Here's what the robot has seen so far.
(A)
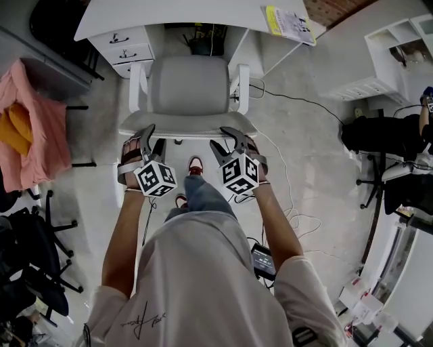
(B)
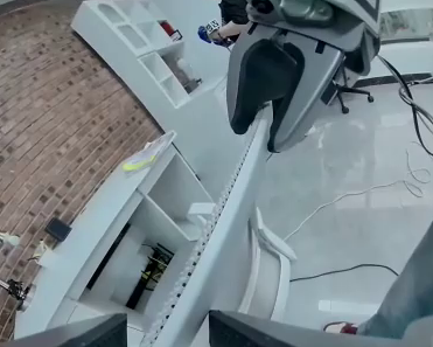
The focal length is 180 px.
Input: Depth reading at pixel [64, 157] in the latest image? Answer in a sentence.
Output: The camera's distance to pixel [64, 157] in the latest image comes out to 878 mm.
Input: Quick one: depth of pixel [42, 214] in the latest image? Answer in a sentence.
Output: The estimated depth of pixel [42, 214] in the latest image from the camera is 677 mm.
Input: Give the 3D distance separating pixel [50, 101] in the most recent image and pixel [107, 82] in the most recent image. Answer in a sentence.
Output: Pixel [107, 82] in the most recent image lies at a distance from pixel [50, 101] in the most recent image of about 527 mm.
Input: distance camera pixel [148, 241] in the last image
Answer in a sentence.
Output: The camera is separated from pixel [148, 241] in the last image by 1151 mm.
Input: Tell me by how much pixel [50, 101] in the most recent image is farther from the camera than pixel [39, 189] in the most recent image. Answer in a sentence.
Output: From the viewpoint, pixel [50, 101] in the most recent image is farther than pixel [39, 189] in the most recent image by approximately 167 mm.
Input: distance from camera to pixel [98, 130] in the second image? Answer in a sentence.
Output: The depth at pixel [98, 130] in the second image is 1131 mm.
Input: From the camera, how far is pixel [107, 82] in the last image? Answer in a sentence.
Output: Along the camera's viewing axis, pixel [107, 82] in the last image is 1285 mm out.
